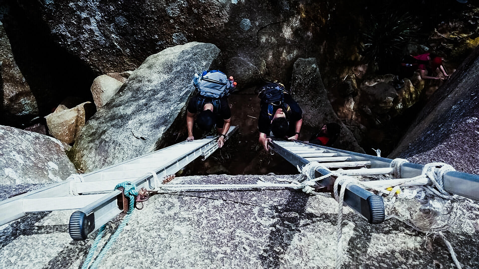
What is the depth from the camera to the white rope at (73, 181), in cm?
135.2
